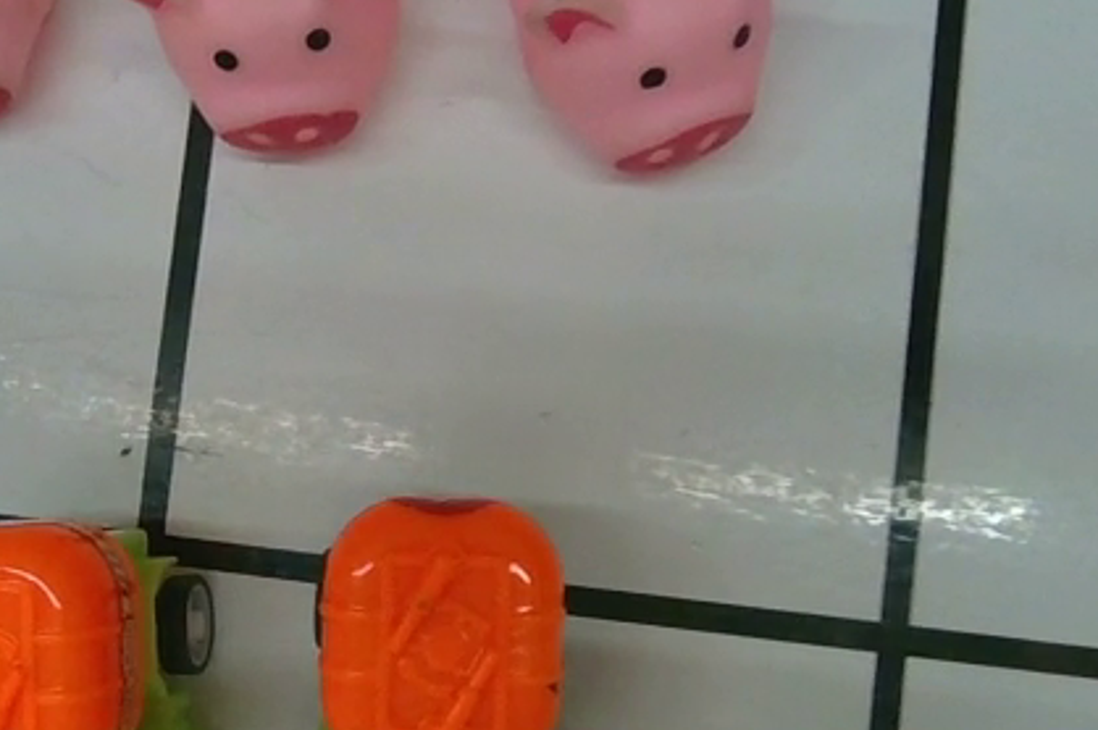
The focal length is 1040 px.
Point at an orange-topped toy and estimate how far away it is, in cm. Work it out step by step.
Position in the image: (442, 615)
Edges: (321, 690), (560, 690)
Span in the image = 560 - 321 = 239 px
Physical span ≈ 2.4 cm
Depth = focal length · physical span / span in the image = 1040 · 2.4 / 239 = 10.4 cm
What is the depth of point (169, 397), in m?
0.143
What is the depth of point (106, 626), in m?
0.110
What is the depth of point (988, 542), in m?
0.135
